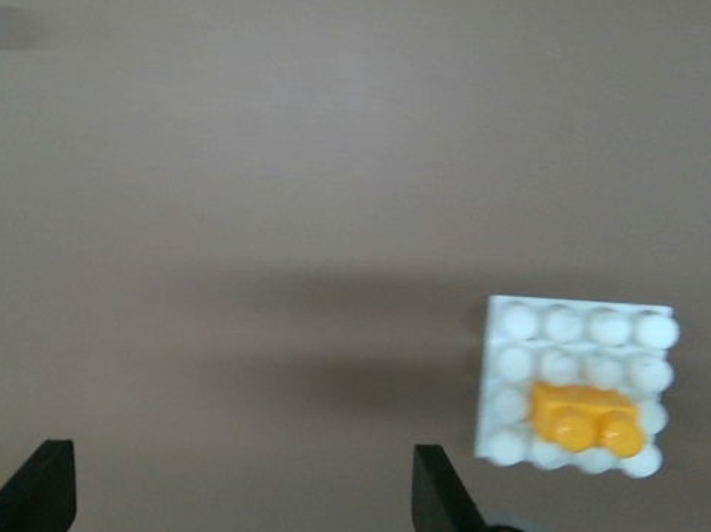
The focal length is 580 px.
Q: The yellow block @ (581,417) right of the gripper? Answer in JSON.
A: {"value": true}
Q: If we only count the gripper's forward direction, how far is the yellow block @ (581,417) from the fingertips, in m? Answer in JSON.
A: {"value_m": 0.204}
